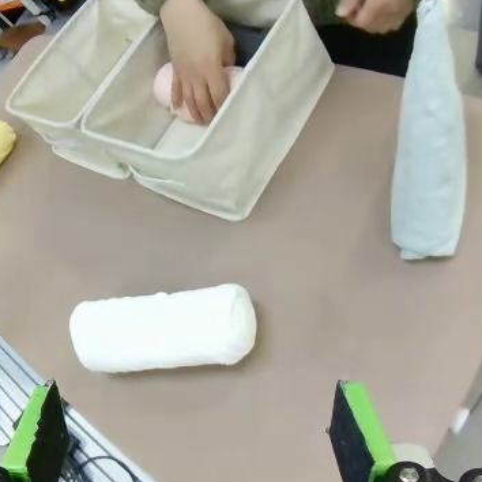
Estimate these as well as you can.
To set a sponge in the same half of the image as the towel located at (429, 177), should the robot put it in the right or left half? Right.
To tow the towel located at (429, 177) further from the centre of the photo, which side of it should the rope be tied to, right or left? Right.
